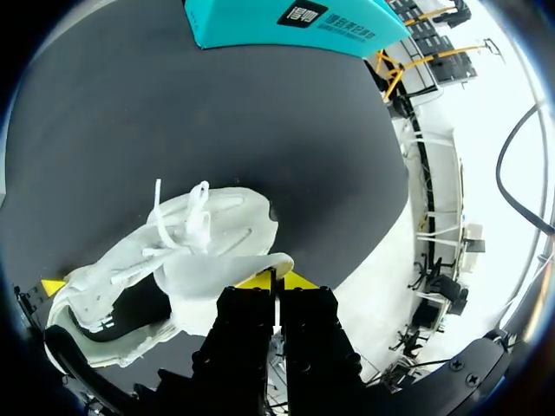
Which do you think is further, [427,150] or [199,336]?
[427,150]

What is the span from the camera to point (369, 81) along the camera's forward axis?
31.8 centimetres

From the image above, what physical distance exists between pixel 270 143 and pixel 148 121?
0.481 ft

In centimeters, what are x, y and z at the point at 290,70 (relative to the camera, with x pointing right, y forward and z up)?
(1.7, 22.1, 20.0)

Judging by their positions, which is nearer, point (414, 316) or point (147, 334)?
point (147, 334)

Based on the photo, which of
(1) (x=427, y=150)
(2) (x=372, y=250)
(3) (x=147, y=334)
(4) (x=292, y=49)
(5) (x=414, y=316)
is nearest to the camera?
(3) (x=147, y=334)

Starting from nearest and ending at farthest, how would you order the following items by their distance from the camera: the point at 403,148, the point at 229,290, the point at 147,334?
the point at 229,290 → the point at 147,334 → the point at 403,148

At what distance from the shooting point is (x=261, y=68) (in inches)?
7.93

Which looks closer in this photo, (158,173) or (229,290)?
(229,290)

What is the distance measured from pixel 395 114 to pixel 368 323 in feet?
7.96

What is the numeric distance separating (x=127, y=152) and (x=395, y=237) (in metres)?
2.20

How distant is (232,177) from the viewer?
0.19 meters

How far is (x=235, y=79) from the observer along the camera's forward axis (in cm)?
18.7

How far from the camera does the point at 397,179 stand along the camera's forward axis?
0.36 m

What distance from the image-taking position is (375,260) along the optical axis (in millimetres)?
1558

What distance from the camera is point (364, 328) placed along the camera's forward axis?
1.63 meters

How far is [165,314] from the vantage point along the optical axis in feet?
0.51

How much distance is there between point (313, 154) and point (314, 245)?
0.12m

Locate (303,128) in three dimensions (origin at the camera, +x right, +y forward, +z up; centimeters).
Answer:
(3.3, 23.3, 10.2)

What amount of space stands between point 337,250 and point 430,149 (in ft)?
9.50

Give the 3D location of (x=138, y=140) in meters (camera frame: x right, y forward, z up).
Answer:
(-0.147, 0.142, 0.066)

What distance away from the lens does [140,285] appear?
0.14 metres

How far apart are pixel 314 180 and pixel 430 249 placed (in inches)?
139.39
